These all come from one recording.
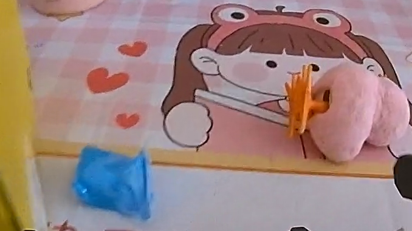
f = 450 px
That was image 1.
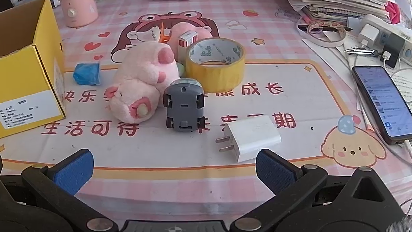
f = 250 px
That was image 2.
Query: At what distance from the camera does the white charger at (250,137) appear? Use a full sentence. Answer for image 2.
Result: The camera sees the white charger at (250,137) at a depth of 9.7 inches.
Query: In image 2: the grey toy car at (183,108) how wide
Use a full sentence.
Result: Measured across, the grey toy car at (183,108) comes to 1.7 inches.
